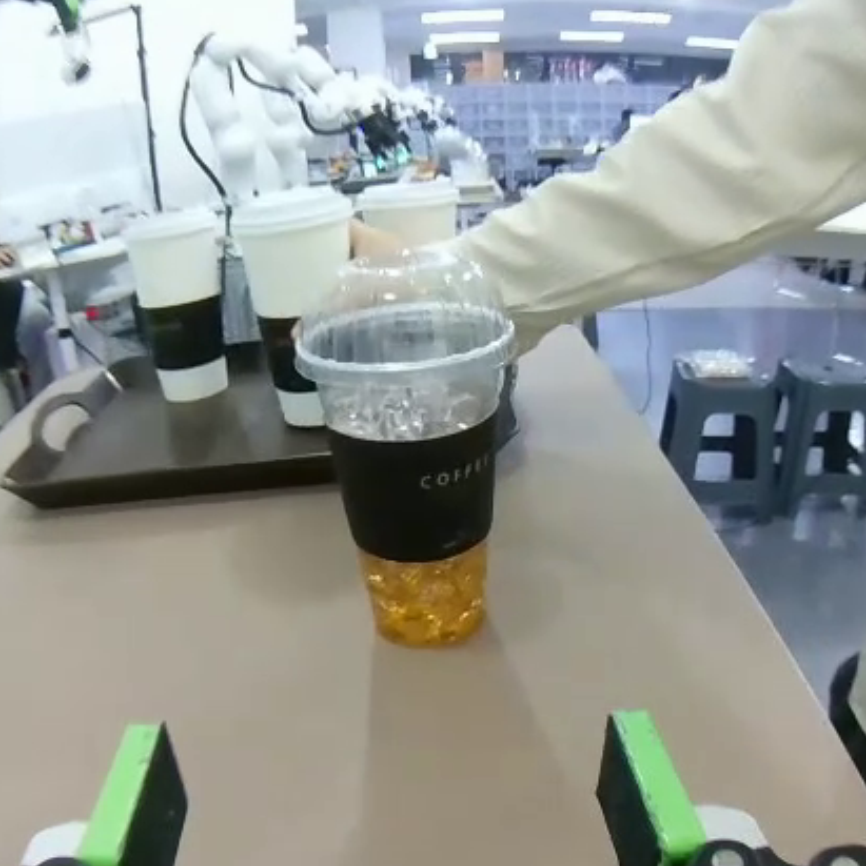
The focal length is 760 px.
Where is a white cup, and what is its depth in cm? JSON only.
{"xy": [416, 211], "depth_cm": 59.0}
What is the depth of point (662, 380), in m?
3.09
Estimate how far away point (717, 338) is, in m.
3.60
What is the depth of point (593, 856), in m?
0.25
